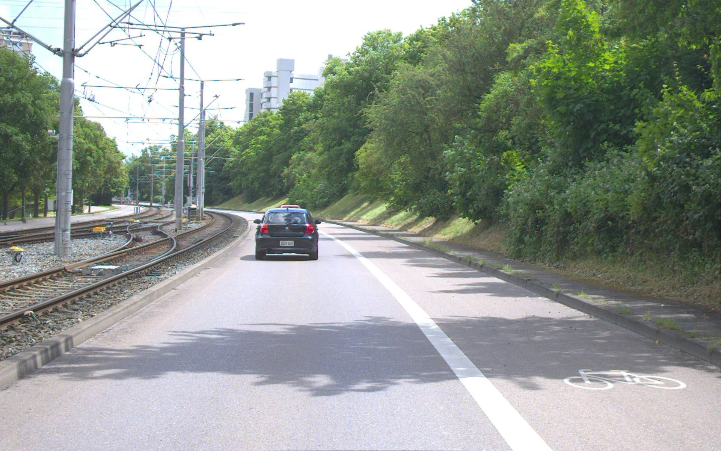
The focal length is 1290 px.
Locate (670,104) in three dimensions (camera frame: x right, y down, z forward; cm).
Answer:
(548, -203, 2259)

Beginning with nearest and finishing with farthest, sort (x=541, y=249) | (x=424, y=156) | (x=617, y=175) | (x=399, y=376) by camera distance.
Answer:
(x=399, y=376)
(x=617, y=175)
(x=541, y=249)
(x=424, y=156)

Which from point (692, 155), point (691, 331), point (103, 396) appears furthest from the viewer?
point (692, 155)

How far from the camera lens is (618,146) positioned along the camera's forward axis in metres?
26.6

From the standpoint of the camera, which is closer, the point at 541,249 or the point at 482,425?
the point at 482,425

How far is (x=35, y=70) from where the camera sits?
77298 mm

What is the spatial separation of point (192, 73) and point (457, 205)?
1916cm

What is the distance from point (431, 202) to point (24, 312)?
49047 millimetres

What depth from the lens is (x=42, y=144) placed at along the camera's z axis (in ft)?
259

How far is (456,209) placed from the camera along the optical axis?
56.9m

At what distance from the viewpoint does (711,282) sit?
1901cm

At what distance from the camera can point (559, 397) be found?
10.4 meters

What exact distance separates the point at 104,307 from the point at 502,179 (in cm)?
2256

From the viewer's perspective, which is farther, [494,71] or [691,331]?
[494,71]

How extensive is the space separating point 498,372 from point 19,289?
12.1 meters

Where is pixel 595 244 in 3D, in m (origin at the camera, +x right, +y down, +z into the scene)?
(4.92, 0.49, 26.71)

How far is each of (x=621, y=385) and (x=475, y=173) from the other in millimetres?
34538

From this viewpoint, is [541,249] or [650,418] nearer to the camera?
[650,418]

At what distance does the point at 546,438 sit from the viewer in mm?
8648

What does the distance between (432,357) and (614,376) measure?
2.04 metres

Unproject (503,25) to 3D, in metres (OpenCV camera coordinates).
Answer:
(4.43, -5.92, 39.30)

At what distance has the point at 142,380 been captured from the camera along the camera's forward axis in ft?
36.2

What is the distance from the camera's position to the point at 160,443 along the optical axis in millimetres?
8225
